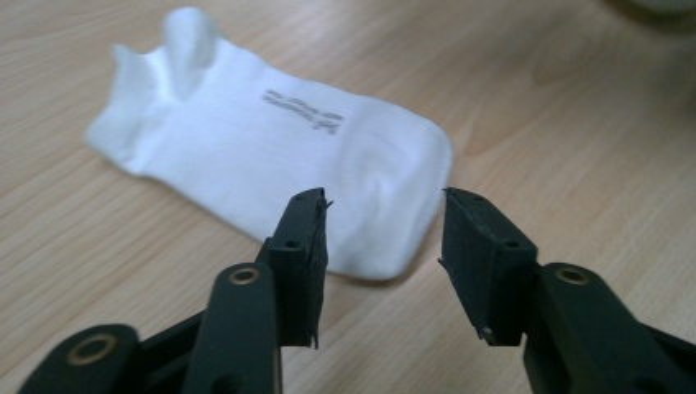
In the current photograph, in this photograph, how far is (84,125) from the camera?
0.174 meters

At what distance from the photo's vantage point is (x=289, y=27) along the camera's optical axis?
0.200 meters

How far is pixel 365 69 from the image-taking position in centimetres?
18.3

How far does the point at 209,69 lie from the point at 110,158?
66mm

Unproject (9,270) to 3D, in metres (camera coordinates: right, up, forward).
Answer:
(-0.136, -0.029, 0.142)

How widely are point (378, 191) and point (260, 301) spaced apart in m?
0.094

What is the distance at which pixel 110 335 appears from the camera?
0.057 m

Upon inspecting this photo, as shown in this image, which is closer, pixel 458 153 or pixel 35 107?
pixel 458 153

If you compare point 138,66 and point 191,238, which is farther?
point 138,66

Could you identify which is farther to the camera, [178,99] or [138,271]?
[178,99]

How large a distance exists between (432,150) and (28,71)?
0.720ft

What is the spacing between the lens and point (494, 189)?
14.9 cm

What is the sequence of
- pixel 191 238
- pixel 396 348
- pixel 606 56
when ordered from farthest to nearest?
pixel 606 56, pixel 191 238, pixel 396 348

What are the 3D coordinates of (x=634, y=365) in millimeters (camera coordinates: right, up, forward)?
(39, -23, 48)

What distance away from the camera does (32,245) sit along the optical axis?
5.76 inches

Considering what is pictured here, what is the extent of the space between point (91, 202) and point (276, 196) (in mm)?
82

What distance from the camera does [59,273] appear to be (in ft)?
0.460

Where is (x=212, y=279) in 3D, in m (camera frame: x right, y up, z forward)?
(-0.052, -0.032, 0.136)

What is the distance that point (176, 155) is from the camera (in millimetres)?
164

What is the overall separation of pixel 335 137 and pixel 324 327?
0.272 ft

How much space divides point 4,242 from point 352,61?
0.175 meters

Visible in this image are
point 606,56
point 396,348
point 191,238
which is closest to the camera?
point 396,348

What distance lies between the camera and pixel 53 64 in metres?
0.195
